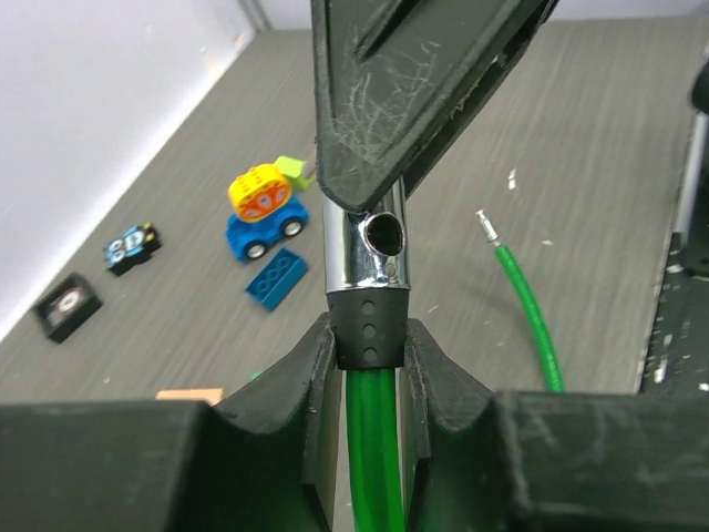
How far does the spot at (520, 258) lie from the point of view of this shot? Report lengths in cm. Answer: 43.9cm
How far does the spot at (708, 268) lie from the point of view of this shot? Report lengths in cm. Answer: 36.6cm
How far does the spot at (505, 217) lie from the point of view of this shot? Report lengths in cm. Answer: 47.0cm
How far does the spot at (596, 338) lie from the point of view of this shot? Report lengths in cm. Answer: 37.4cm
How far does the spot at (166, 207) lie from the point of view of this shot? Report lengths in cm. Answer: 67.1cm
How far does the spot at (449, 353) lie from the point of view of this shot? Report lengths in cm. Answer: 41.2cm
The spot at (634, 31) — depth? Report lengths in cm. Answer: 55.6cm
